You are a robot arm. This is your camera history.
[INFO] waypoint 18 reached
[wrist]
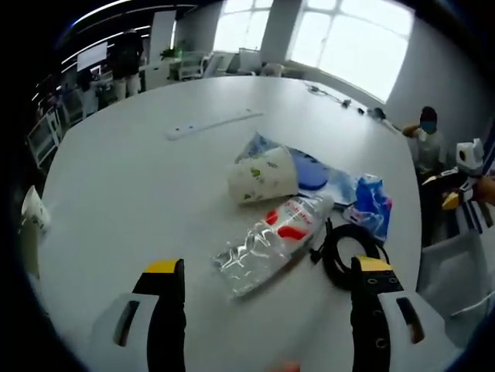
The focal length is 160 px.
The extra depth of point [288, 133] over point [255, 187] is 8.4 inches.
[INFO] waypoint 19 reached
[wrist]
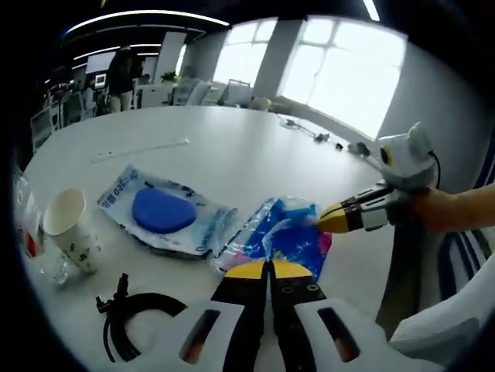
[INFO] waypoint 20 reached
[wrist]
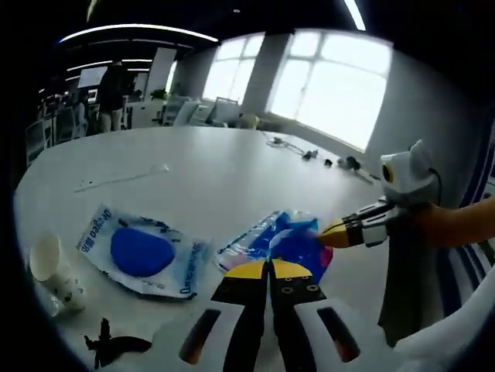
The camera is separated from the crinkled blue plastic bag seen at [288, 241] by 7.2 inches.
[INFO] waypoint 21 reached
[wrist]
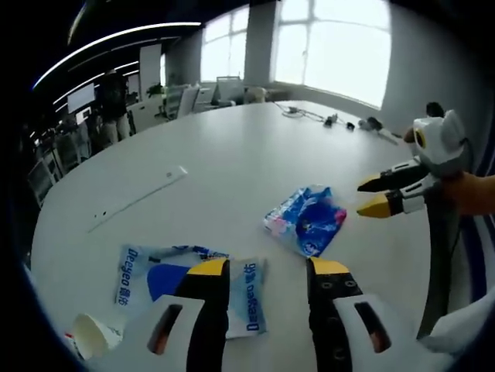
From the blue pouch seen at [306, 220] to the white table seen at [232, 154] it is 11.3 inches.
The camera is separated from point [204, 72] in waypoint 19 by 144.1 inches.
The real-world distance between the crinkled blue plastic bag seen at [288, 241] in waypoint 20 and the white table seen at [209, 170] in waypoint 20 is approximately 14.0 inches.
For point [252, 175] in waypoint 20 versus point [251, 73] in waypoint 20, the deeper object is point [251, 73] in waypoint 20.
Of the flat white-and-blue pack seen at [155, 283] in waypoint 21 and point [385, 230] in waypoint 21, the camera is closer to the flat white-and-blue pack seen at [155, 283] in waypoint 21.
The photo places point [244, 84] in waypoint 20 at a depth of 111.3 inches.
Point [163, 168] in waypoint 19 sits 11.5 inches from the camera.
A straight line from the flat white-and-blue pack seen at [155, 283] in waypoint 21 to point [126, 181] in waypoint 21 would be 12.6 inches long.
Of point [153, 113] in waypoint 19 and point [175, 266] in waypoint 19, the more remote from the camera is point [153, 113] in waypoint 19.
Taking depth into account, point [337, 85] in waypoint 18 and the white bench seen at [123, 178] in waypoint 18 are 102.2 inches apart.
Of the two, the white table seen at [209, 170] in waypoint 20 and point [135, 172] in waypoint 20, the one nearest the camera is point [135, 172] in waypoint 20.
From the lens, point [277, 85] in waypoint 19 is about 93.3 inches away.
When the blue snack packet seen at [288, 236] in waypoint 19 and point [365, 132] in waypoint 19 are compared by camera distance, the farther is point [365, 132] in waypoint 19.
